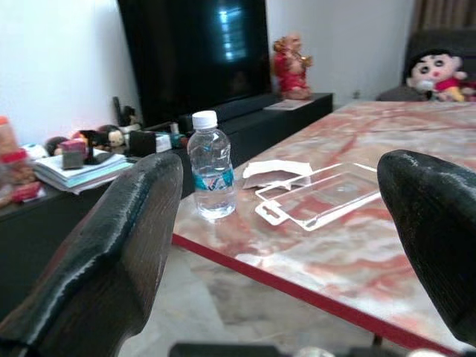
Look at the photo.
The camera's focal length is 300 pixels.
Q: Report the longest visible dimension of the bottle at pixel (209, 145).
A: 0.134 m
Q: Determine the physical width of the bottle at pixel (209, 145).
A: 0.047 m
